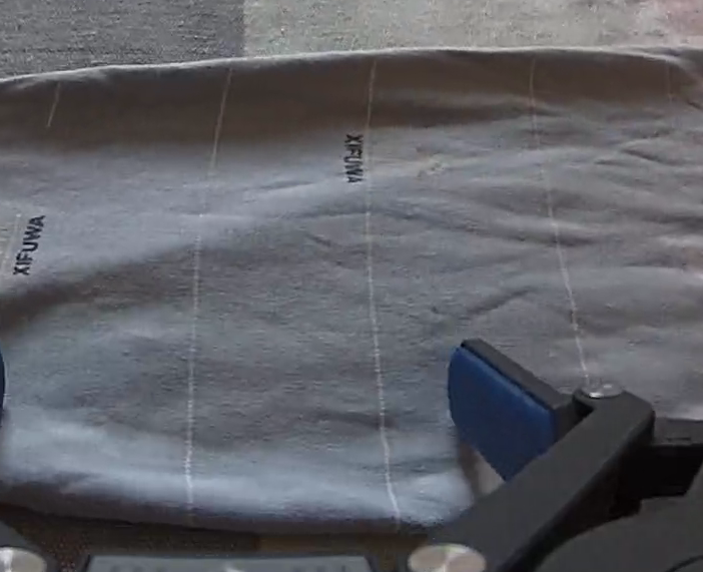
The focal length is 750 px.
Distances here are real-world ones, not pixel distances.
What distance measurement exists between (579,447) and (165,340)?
8.7 cm

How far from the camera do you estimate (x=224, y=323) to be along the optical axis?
15.0cm

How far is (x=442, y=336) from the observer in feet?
0.511

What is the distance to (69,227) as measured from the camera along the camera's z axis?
155 mm

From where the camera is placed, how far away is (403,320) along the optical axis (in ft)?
0.514

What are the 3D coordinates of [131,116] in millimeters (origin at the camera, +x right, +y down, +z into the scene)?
(-53, -41, 172)

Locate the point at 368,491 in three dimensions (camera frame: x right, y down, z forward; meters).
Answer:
(0.004, 0.039, 0.140)

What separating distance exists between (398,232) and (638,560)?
0.353 ft

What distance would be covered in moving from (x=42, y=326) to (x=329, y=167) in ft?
0.246

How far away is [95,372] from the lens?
140 mm

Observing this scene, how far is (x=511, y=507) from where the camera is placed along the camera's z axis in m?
0.079

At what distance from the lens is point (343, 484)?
0.459ft

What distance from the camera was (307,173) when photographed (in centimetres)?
17.2

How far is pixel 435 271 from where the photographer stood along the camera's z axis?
0.538 feet

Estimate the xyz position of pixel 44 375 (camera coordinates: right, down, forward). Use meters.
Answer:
(-0.059, 0.019, 0.137)
